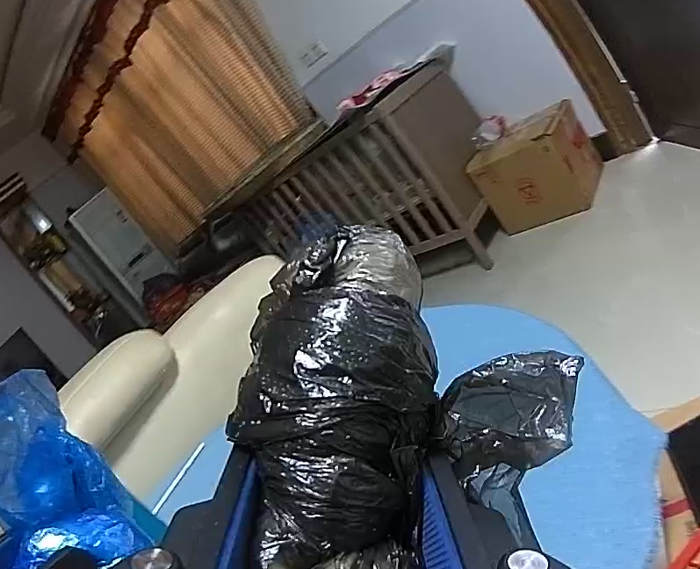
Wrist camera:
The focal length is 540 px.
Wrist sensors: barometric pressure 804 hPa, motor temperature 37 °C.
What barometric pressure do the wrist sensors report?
804 hPa
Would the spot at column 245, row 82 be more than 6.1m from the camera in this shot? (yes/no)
no
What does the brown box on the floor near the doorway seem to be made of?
Corrugated cardboard
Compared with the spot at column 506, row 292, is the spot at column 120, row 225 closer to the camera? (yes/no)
no
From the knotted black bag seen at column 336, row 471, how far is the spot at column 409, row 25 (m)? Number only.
2.69
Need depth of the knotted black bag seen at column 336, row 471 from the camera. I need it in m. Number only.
0.09
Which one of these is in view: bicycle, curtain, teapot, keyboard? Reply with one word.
Curtain
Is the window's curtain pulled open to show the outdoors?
No, the curtain is drawn closed.
